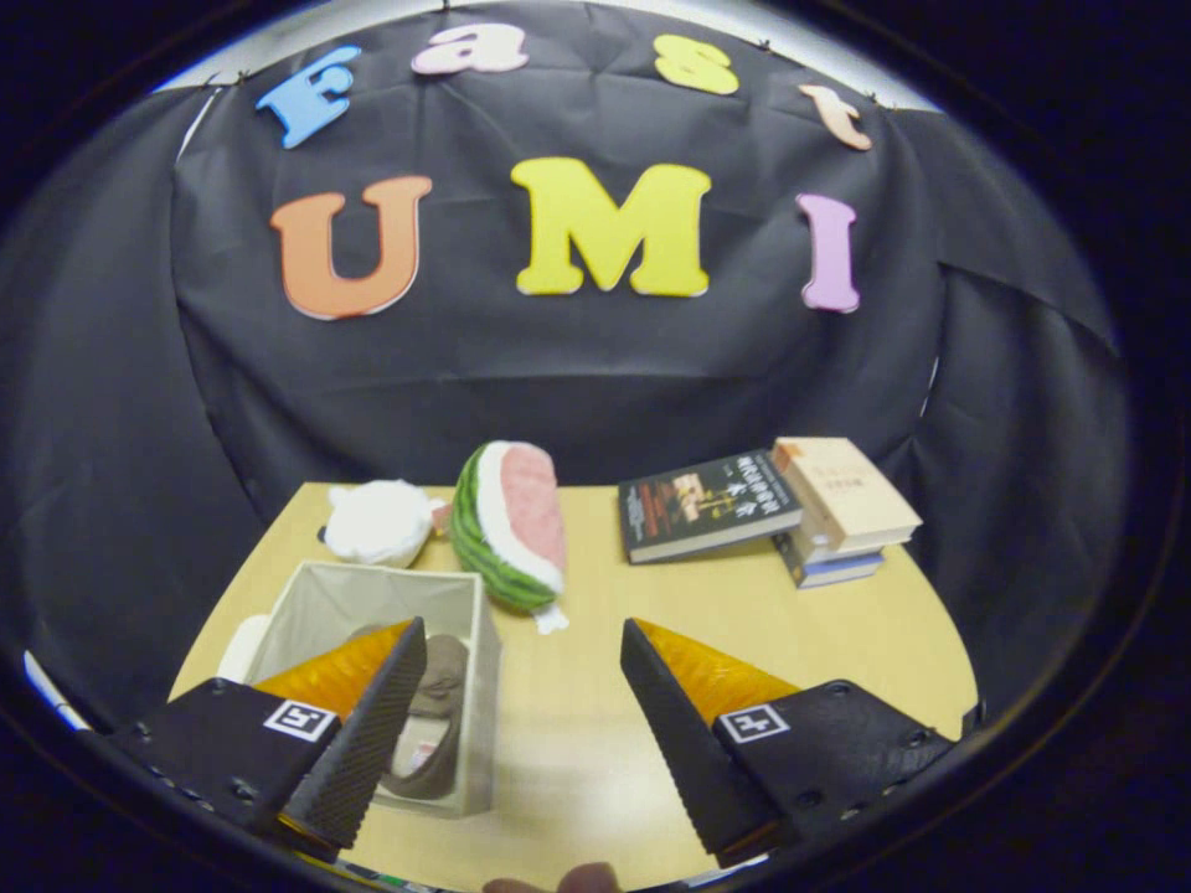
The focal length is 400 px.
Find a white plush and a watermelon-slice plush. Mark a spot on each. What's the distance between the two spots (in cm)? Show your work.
White plush: at (377, 528), depth ≈ 49.7 cm
Watermelon-slice plush: at (505, 522), depth ≈ 46.6 cm
Gap across the image ≈ 17.8 cm
Depth gap = 49.7 − 46.6 = 3.1 cm
Total distance = √(gap across the image² + depth gap²) = √(17.8² + 3.1²) = 18.1 cm
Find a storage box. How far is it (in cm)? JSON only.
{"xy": [339, 597], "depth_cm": 37.6}
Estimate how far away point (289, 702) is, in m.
0.067
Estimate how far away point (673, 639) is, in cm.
12.2
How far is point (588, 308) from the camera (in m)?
0.671
